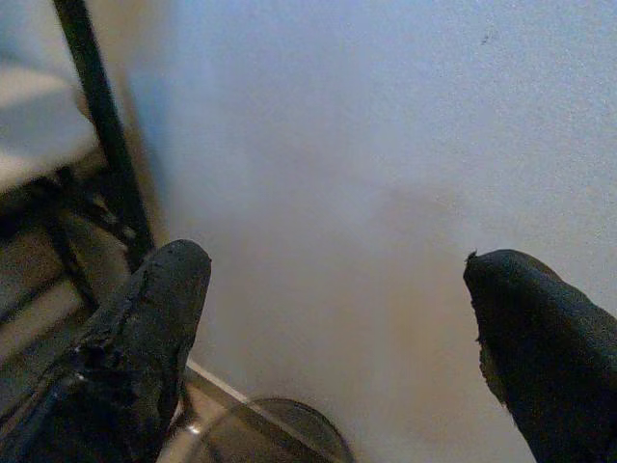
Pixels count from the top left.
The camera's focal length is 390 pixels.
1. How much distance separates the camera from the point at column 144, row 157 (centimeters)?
49.9 centimeters.
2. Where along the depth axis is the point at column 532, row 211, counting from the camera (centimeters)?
28.1 centimeters.
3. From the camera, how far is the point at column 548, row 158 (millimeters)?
258 millimeters.
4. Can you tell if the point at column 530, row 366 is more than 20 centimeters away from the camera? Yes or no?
No.
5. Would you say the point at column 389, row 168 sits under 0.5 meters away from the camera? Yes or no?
Yes.
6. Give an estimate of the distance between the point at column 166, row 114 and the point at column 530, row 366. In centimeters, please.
43.3 centimeters.
